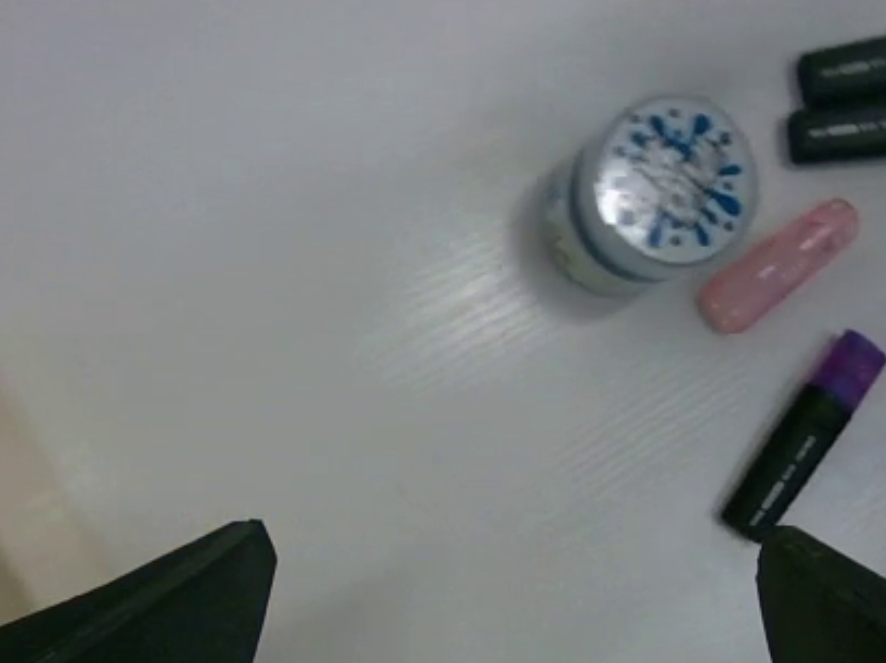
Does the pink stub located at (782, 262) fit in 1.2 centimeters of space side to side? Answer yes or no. No.
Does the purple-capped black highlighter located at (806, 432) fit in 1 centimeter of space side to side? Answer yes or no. No.
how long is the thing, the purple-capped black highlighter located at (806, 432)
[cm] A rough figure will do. Around 10 centimeters.
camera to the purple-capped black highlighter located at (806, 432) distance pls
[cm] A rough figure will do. Around 38 centimeters.
